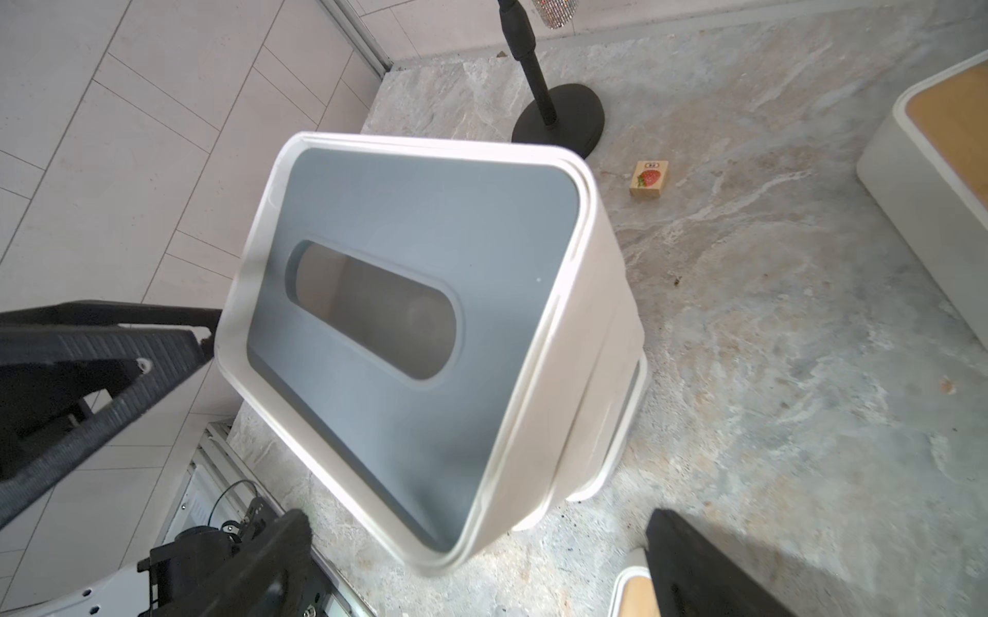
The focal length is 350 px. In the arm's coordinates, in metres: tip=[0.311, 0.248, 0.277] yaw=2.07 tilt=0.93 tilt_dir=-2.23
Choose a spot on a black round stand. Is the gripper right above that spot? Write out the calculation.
Black round stand: at (578, 127)
Where the gripper would land: (498, 519)
Offset right in the image ≈ 0.005 m
Offset up in the image ≈ 0.368 m
Image right, in the arm's axes = (cos(yaw), sin(yaw)) = (cos(2.07), sin(2.07)) = (-0.479, 0.878)
Image up, in the arm's axes = (-sin(yaw), cos(yaw)) = (-0.878, -0.479)
Move = offset right × image right + offset up × image up = 0.005 × (-0.479, 0.878) + 0.368 × (-0.878, -0.479) = (-0.325, -0.172) m
Goal = tip + move = (0.311, 0.248) + (-0.325, -0.172) = (-0.014, 0.076) m
Length of the move = √((-0.325)² + (-0.172)²) = 0.368 m
Lined up (within 0.02 m)? 0.368 ≥ 0.02, so no
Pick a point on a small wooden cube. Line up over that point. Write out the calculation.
Small wooden cube: at (650, 170)
Where the gripper would land: (498, 519)
Offset right in the image ≈ 0.069 m
Offset up in the image ≈ 0.283 m
Image right, in the arm's axes = (cos(yaw), sin(yaw)) = (cos(2.07), sin(2.07)) = (-0.479, 0.878)
Image up, in the arm's axes = (-sin(yaw), cos(yaw)) = (-0.878, -0.479)
Move = offset right × image right + offset up × image up = 0.069 × (-0.479, 0.878) + 0.283 × (-0.878, -0.479) = (-0.282, -0.075) m
Goal = tip + move = (0.311, 0.248) + (-0.282, -0.075) = (0.029, 0.173) m
Length of the move = √((-0.282)² + (-0.075)²) = 0.292 m
Lined up before moving (within 0.02 m)? 0.292 ≥ 0.02, so no
